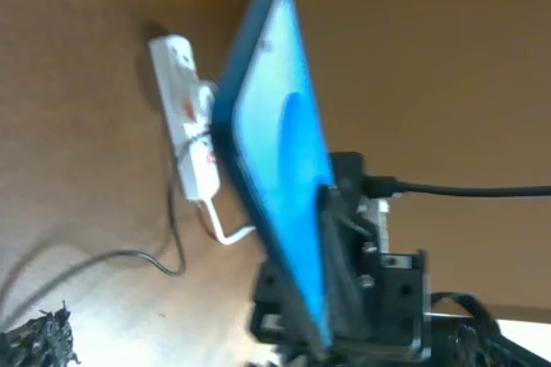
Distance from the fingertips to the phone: 5.9 cm.
